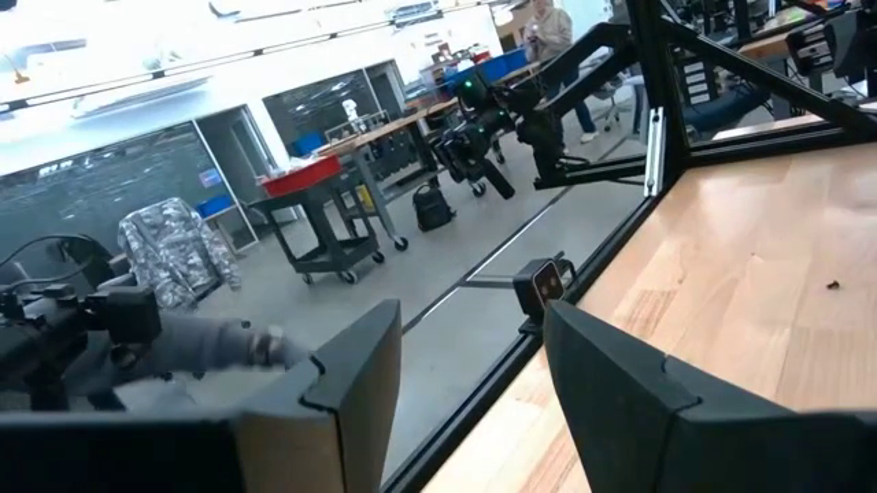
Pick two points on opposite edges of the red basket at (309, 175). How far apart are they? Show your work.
Physical size ≈ 58.6 cm
Edges: (267, 191), (339, 163)
Size in pixels = √((339 - 267)² + (191 - 163)²) = 77 px
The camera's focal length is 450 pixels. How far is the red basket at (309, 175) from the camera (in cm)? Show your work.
Distance from the camera = focal length × physical size / size in pixels = 450 × 58.6 / 77 = 342.5 cm
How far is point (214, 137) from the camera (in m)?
5.175
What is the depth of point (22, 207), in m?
4.422
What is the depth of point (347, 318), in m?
2.967
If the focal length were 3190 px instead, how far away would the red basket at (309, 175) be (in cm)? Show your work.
Distance from the camera = focal length × physical size / size in pixels = 3190 × 58.6 / 77 = 2427.7 cm
